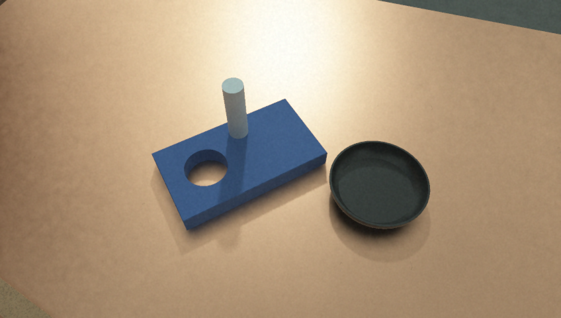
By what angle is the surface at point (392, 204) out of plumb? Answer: 90 degrees
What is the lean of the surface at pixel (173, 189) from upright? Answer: 90 degrees
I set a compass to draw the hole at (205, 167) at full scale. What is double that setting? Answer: 1.3 inches
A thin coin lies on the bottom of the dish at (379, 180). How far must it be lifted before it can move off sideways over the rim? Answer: 0.5 inches
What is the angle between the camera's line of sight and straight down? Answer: 34 degrees
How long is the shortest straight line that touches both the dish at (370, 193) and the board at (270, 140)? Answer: 0.3 inches
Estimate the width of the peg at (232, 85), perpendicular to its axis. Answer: 0.6 inches
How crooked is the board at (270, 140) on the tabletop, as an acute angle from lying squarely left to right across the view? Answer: 30 degrees
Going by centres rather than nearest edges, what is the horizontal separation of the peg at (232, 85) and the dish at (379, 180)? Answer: 4.7 inches
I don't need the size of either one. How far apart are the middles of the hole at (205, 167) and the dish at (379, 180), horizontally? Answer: 5.3 inches
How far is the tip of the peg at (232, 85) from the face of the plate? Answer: 2.1 inches
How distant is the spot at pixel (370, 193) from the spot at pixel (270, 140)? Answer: 3.5 inches
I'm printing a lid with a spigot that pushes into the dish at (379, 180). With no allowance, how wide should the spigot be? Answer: 2.9 inches
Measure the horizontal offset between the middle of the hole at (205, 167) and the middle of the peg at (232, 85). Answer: 1.7 inches
